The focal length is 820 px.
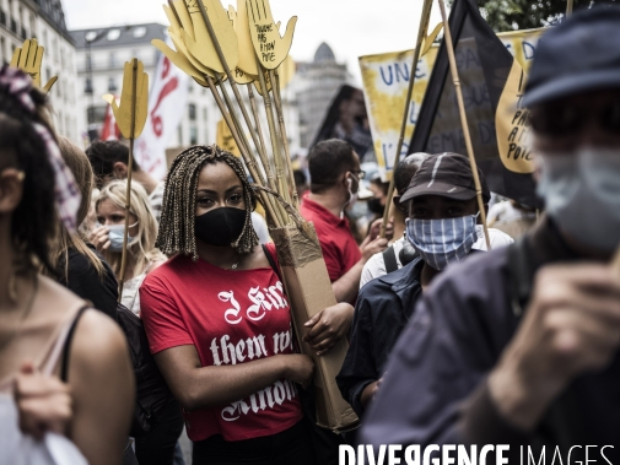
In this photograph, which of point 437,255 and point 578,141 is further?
point 437,255

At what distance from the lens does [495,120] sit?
427 centimetres

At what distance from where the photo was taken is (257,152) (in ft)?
12.5

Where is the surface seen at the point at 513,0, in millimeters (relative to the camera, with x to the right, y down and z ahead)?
(2144, -2443, 8694)

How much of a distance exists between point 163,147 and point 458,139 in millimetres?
3901

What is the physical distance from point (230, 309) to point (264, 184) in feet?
1.98

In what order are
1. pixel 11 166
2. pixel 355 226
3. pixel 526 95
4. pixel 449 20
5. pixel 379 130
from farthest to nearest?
pixel 355 226
pixel 379 130
pixel 449 20
pixel 11 166
pixel 526 95

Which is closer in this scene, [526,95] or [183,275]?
[526,95]

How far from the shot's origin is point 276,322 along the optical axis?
3.28 m

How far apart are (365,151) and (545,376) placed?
7.88m

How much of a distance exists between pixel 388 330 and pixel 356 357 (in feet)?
0.49

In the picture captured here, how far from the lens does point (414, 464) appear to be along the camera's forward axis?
4.84ft

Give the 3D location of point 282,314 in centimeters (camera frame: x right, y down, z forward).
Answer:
(-11, 33, 331)

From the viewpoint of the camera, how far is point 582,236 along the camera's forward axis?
127 cm

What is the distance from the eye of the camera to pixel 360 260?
14.8 ft

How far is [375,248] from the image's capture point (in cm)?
432

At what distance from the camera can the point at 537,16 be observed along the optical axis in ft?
29.4

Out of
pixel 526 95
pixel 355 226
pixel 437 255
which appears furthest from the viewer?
pixel 355 226

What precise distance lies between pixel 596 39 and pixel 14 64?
11.3ft

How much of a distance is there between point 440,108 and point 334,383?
7.12ft

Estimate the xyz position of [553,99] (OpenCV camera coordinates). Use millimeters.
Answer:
(388, -212, 1319)

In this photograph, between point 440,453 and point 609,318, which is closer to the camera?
point 609,318

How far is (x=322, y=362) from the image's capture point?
3255 millimetres
